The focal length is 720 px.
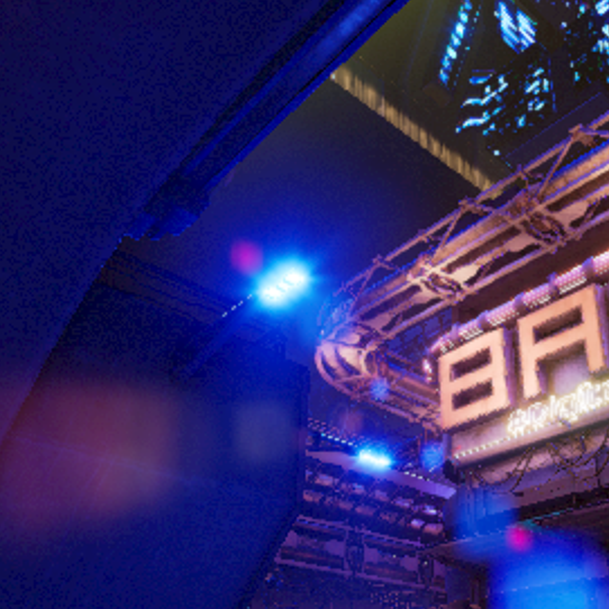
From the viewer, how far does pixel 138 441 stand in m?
11.0

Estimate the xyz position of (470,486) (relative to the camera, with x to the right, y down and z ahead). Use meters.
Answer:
(6.64, 7.32, 27.12)

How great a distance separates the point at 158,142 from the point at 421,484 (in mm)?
31298

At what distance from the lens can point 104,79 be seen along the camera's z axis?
660cm

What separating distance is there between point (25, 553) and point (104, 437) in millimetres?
2029

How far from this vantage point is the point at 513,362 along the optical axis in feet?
87.6

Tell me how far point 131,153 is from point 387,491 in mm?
31249

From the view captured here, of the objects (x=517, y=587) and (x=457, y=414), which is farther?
(x=457, y=414)

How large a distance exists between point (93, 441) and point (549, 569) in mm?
18433

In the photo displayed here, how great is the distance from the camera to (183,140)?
7067 mm

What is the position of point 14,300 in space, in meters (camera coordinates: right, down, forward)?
(-2.99, 0.05, 8.21)

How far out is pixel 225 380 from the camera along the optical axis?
12.5 meters

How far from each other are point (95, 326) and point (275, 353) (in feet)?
12.6

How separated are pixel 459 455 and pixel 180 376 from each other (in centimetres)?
1739

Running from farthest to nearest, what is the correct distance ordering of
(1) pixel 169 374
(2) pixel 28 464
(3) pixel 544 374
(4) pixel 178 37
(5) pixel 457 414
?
(5) pixel 457 414
(3) pixel 544 374
(1) pixel 169 374
(2) pixel 28 464
(4) pixel 178 37

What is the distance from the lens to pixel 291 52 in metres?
7.10

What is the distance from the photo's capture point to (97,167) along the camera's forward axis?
7.32 meters

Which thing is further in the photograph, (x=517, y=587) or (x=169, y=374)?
(x=517, y=587)

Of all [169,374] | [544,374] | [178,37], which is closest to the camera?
[178,37]

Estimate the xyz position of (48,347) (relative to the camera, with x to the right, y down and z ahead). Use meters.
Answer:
(-2.83, 0.58, 8.63)

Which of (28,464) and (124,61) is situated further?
(28,464)

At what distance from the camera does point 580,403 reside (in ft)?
77.3

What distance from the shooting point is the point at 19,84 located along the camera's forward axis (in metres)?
6.66
